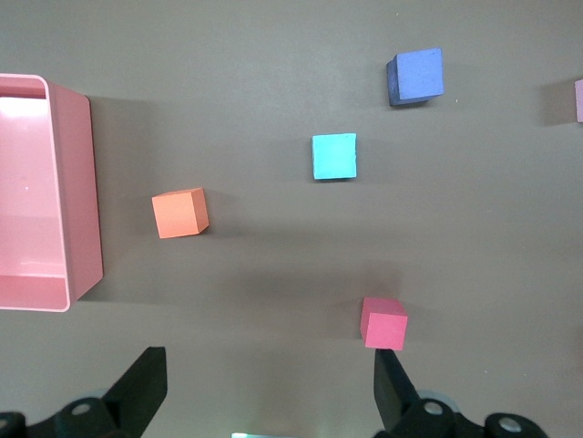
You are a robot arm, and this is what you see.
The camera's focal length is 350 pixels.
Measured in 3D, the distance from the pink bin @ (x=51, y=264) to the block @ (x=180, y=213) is twenty-seven centimetres.
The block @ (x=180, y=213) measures eight centimetres across.
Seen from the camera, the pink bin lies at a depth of fifty-nine centimetres.
